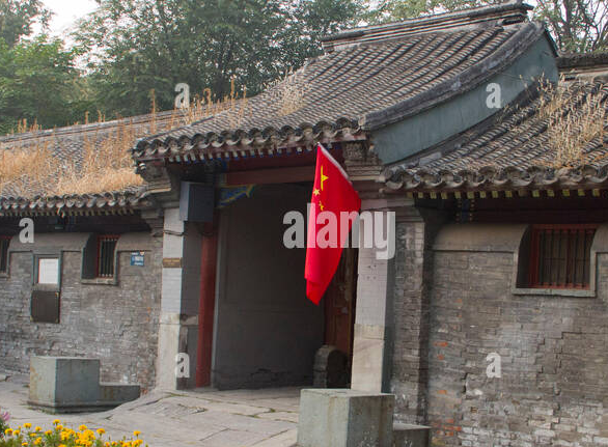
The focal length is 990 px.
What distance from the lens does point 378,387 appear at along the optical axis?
1048cm

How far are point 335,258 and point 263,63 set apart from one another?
57.6 ft

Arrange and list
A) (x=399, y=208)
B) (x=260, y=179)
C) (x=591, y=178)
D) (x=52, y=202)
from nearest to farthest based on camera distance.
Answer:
(x=591, y=178) → (x=399, y=208) → (x=260, y=179) → (x=52, y=202)

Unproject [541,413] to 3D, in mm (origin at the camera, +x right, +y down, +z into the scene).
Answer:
(2319, 1856, 9512)

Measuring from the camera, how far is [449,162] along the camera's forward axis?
34.2ft

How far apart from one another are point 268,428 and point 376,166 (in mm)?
3067

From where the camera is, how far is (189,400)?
12.0m

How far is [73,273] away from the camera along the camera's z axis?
15.4 m

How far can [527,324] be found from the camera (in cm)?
973

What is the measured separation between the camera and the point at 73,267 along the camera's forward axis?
15.4m

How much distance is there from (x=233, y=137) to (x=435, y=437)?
4.02 metres

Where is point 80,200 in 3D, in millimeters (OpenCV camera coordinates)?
(-3177, -316, 14243)

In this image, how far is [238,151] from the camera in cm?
1142

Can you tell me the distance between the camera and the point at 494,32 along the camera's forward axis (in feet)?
43.8

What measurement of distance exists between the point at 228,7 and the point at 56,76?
19.5ft

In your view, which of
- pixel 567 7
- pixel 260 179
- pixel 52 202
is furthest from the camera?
pixel 567 7

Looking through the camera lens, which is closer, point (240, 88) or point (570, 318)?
point (570, 318)

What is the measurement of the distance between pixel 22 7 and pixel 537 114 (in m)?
29.8

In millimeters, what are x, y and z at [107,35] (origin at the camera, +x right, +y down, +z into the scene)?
(-5628, -5366, 28967)

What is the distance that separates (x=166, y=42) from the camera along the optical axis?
27957 mm

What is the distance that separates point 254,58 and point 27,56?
743 cm

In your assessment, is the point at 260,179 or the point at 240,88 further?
the point at 240,88

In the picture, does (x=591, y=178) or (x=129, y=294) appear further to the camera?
(x=129, y=294)
